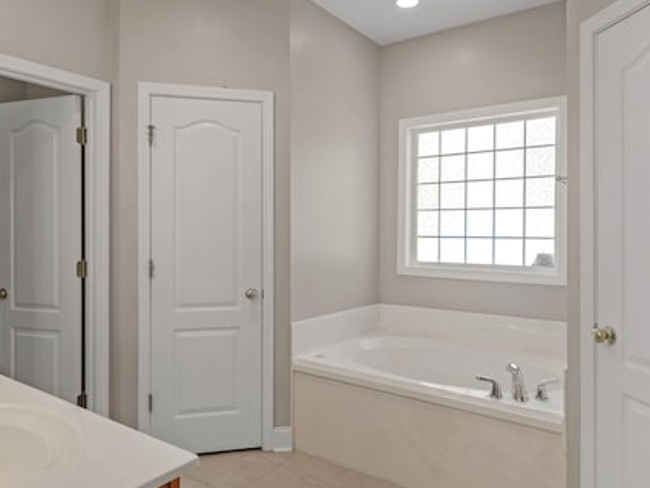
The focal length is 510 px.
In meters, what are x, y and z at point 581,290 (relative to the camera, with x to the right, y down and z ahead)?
(0.97, 0.18, 1.97)

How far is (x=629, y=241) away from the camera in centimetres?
175

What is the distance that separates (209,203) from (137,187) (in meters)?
0.39

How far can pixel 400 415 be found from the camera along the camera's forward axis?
2.60 metres

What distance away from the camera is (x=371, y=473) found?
269 centimetres

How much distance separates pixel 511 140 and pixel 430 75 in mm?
735

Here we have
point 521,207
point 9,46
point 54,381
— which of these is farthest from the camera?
point 521,207

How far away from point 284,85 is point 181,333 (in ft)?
5.04

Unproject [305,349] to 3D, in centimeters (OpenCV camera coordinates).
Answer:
(-12, 63, 312)

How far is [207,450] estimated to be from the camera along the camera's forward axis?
9.50ft

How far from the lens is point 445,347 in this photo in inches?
134

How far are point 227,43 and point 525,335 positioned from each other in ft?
8.22

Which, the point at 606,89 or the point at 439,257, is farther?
the point at 439,257

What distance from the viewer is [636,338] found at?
5.67 feet

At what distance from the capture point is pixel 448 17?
3370mm

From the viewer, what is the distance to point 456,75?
353cm

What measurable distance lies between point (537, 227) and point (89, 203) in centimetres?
270

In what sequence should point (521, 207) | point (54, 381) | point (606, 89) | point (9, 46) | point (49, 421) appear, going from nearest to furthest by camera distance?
1. point (49, 421)
2. point (606, 89)
3. point (9, 46)
4. point (54, 381)
5. point (521, 207)

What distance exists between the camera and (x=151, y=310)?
2.78m

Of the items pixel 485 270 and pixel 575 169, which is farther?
pixel 485 270

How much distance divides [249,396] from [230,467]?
385 mm

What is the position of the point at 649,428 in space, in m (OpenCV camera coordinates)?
(1.04, 0.59, 1.68)

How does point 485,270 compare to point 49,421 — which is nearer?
point 49,421
